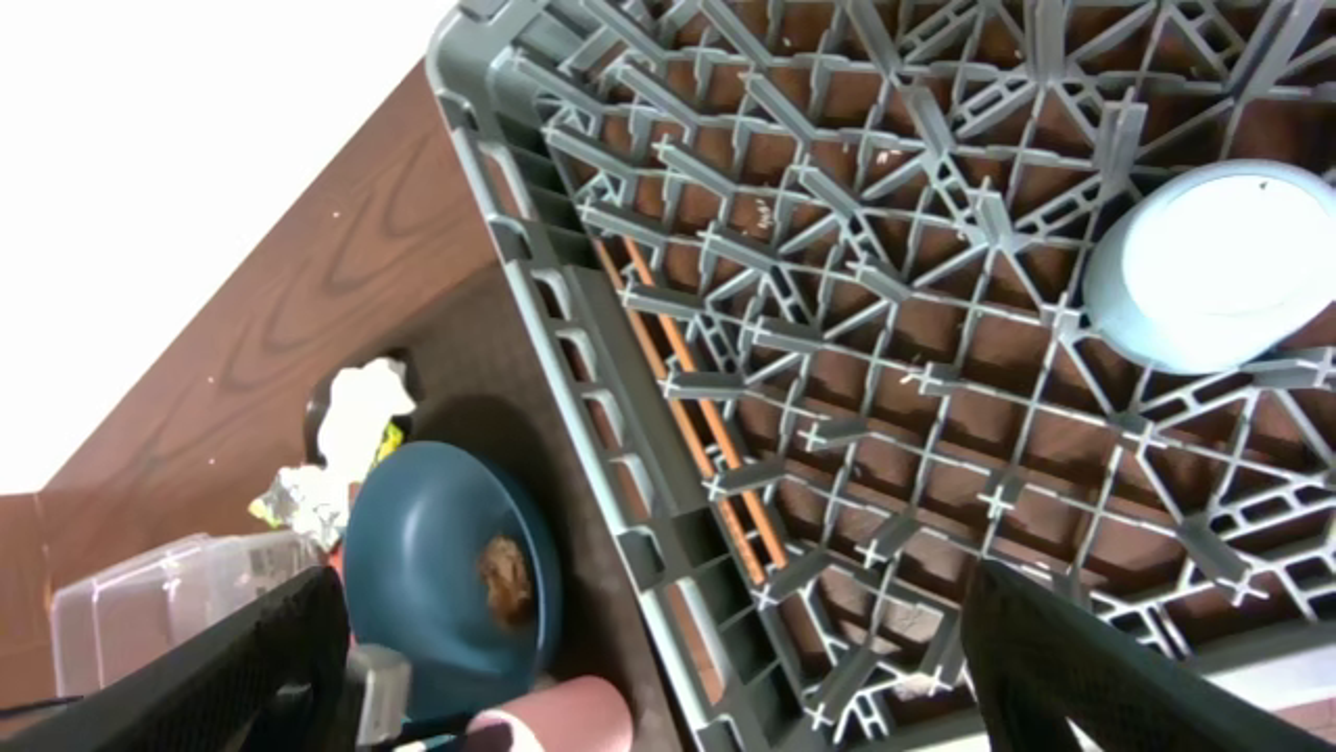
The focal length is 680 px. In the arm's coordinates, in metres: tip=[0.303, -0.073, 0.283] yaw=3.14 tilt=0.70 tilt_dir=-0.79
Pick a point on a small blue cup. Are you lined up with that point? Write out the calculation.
Small blue cup: at (1209, 264)
Where the gripper would land if lowered straight down: (949, 468)
Gap right in the picture ≈ 0.090 m
Gap up in the picture ≈ 0.075 m
Picture right, in the arm's axes = (cos(yaw), sin(yaw)) = (cos(3.14), sin(3.14)) = (-1.000, 0.002)
Picture up, in the arm's axes = (-sin(yaw), cos(yaw)) = (-0.002, -1.000)
Move = gap right × picture right + gap up × picture up = 0.090 × (-1.000, 0.002) + 0.075 × (-0.002, -1.000) = (-0.090, -0.075) m
New position = tip + move = (0.303, -0.073) + (-0.090, -0.075) = (0.213, -0.148) m
Length of the move = √((-0.090)² + (-0.075)²) = 0.117 m
Lined up (within 0.02 m)? 0.117 ≥ 0.02, so no
